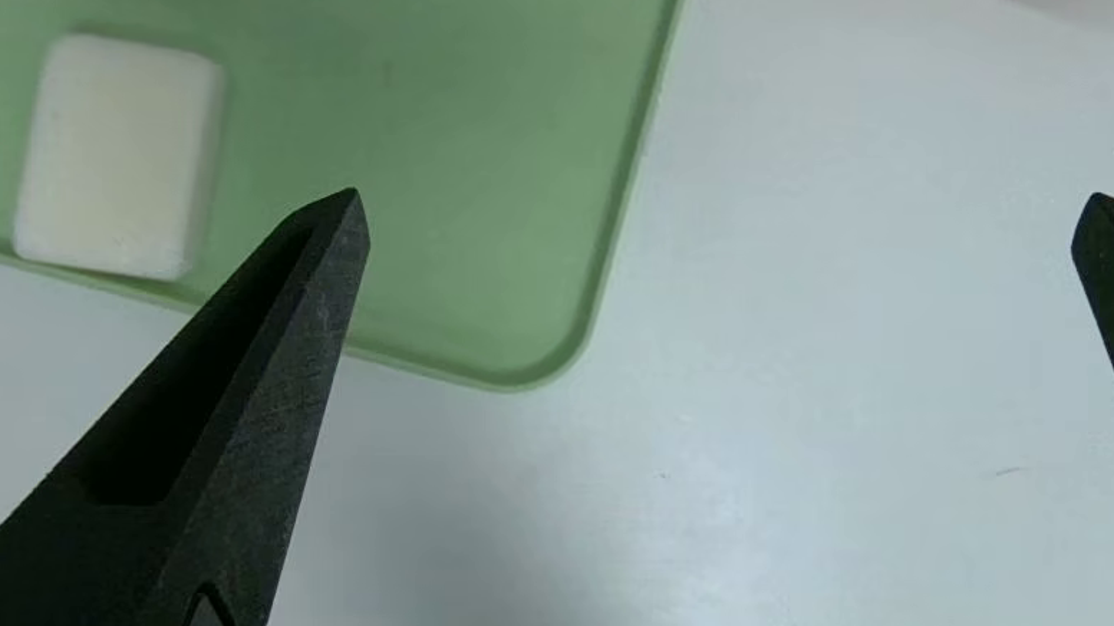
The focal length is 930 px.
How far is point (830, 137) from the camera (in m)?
0.411
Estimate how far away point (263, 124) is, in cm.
37.7
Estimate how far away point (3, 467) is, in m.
0.360
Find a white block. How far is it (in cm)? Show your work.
Location: (128, 96)
Opposite edges: (101, 270), (140, 45)
Size in pixels = √((140 − 101)² + (270 − 45)²) = 228 px
Actual size ≈ 8.5 cm
Depth = focal length × actual size / size in pixels = 930 × 8.5 / 228 = 34.7 cm
